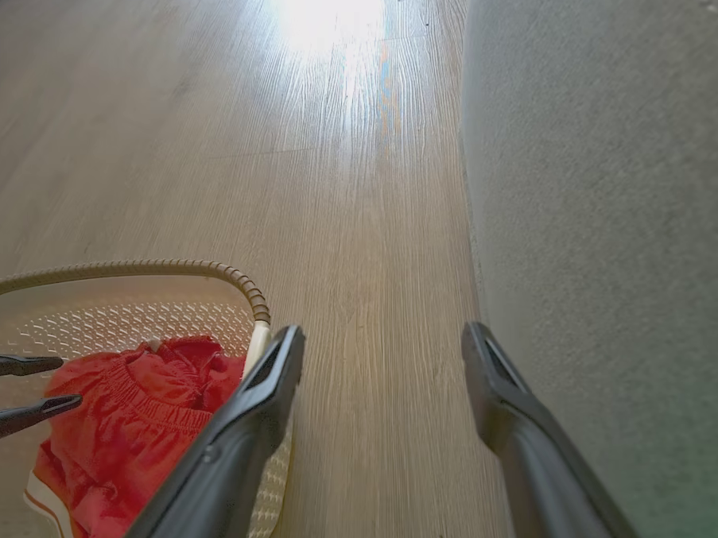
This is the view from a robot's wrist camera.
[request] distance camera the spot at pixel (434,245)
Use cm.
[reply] 47.9 cm
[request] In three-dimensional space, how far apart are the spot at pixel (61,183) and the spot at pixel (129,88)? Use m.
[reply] 0.256 m
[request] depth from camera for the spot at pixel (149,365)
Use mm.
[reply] 340 mm
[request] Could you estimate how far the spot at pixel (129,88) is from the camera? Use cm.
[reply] 78.5 cm
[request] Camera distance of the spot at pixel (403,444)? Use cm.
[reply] 36.3 cm
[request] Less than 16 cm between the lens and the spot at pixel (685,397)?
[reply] yes
